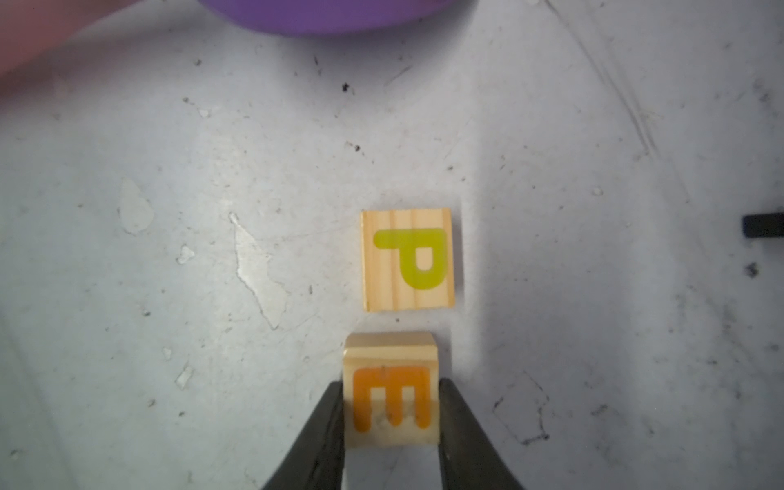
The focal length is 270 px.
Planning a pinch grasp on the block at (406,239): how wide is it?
Roughly 2.9 centimeters
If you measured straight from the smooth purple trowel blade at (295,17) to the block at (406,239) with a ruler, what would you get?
Roughly 6.3 centimeters
